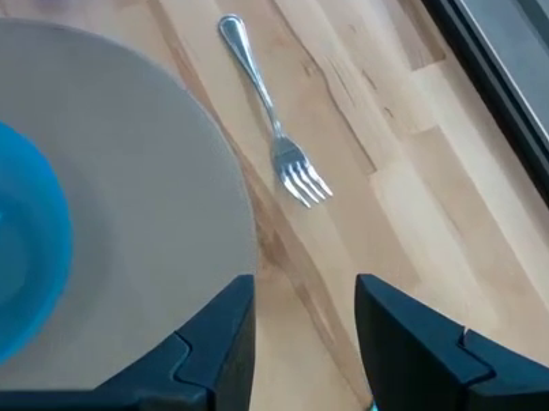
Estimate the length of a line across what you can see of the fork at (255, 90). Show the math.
True size ≈ 18.0 cm
Opposite edges: (220, 21), (314, 203)
Size in pixels = √((314 − 220)² + (203 − 21)²) = 205 px
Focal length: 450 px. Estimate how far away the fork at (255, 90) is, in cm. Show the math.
Distance from the camera = focal length × true size ÷ size in pixels = 450 × 18.0 ÷ 205 = 39.5 cm
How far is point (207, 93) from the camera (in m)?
0.368
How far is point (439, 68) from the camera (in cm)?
40.4
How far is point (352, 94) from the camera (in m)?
0.387
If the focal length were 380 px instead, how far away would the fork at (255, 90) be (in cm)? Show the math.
Distance from the camera = focal length × true size ÷ size in pixels = 380 × 18.0 ÷ 205 = 33.4 cm
